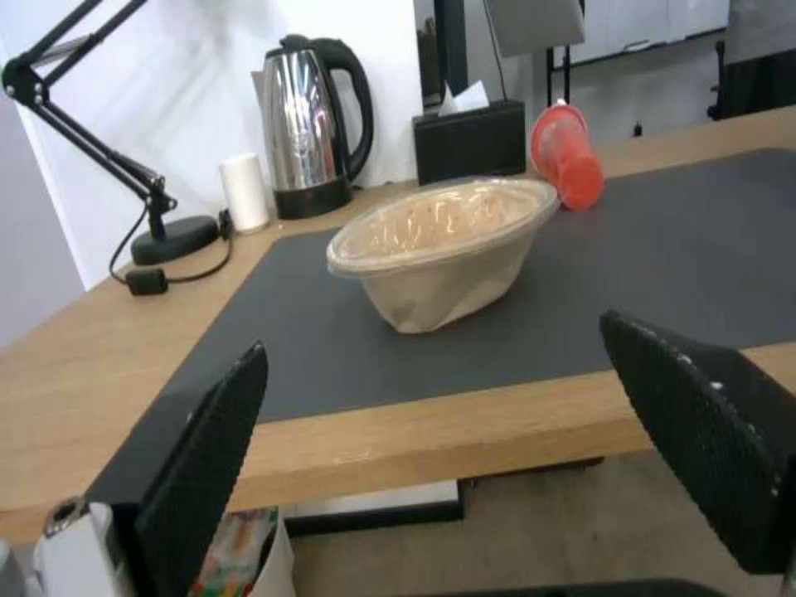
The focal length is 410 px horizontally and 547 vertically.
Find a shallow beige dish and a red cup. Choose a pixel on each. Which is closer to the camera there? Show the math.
Shallow beige dish: at (435, 254), depth ≈ 29.2 cm
Red cup: at (562, 154), depth ≈ 54.5 cm
Compare the depths: 29.2 < 54.5
Closer to the camera: shallow beige dish
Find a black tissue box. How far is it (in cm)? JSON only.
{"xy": [477, 142], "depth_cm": 73.4}
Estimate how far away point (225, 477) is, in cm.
9.4
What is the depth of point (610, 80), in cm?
272.7
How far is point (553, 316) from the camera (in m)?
0.348
